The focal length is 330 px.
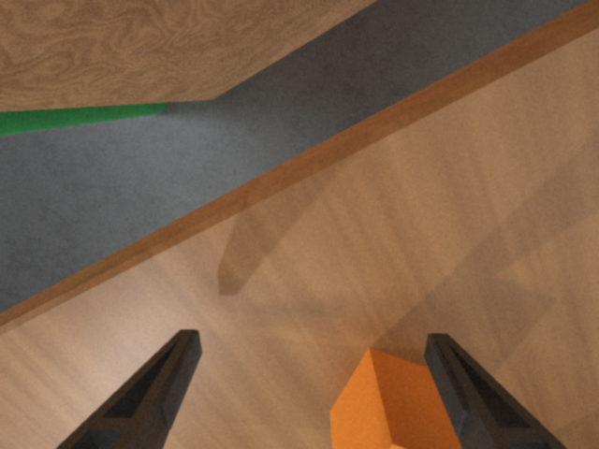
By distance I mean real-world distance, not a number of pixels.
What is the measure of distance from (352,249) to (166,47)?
12.07 inches

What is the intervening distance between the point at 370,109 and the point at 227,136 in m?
0.360

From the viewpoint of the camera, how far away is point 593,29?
0.068m

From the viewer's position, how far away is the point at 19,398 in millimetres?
110

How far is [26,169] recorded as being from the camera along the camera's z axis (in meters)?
0.873

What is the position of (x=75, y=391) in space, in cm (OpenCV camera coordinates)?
(-7.4, 5.5, 10.9)

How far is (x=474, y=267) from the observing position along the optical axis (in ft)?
0.291

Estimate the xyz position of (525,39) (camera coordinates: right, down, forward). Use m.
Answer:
(0.059, -0.048, 0.085)

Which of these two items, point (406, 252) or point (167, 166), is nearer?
point (406, 252)

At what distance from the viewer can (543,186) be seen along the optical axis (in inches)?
3.15

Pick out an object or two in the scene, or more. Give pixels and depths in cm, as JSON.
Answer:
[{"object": "cube", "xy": [390, 408], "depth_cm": 8.1}]

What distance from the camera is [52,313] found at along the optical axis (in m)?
0.097

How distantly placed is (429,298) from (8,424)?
149mm

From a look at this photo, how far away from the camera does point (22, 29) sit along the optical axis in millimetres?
170

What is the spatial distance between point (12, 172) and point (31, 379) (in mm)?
1044

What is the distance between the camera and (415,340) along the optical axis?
98mm

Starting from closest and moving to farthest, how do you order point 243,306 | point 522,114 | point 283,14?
1. point 522,114
2. point 243,306
3. point 283,14

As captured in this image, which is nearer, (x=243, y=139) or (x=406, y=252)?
(x=406, y=252)
